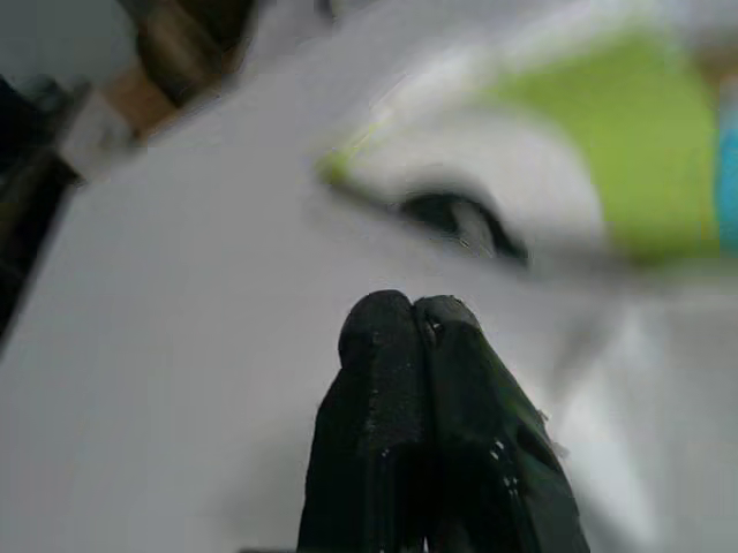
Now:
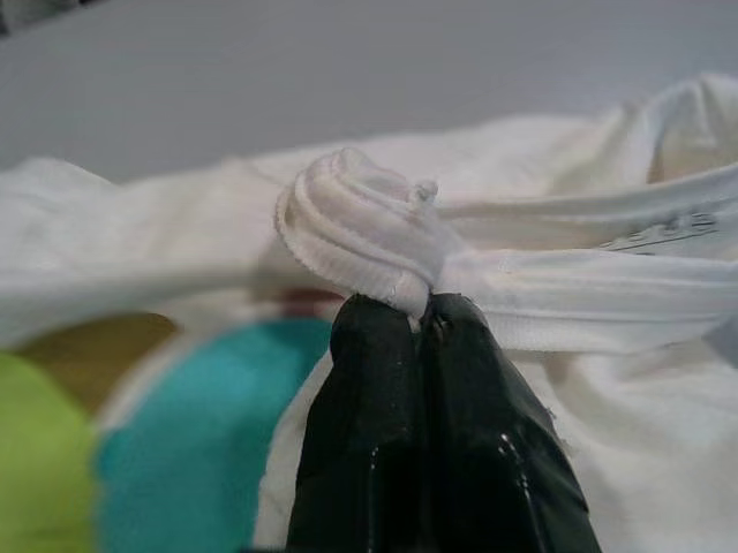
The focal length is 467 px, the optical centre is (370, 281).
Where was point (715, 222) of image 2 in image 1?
out of view
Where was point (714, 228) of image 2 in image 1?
out of view
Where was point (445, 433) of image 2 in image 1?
on the gripper
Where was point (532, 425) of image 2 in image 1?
on the gripper
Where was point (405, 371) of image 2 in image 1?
on the gripper
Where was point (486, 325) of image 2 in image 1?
on the gripper
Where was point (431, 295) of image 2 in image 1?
on the gripper
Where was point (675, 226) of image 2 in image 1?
out of view
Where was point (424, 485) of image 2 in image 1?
on the gripper
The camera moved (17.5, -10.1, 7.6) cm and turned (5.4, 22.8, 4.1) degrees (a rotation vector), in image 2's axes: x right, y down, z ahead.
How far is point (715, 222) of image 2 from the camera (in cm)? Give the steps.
In image 1: out of view, so can't triangulate
Depth by eye ≈ 12.6 cm
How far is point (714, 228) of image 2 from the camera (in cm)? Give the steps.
In image 1: out of view, so can't triangulate
Depth by eye ≈ 12.6 cm
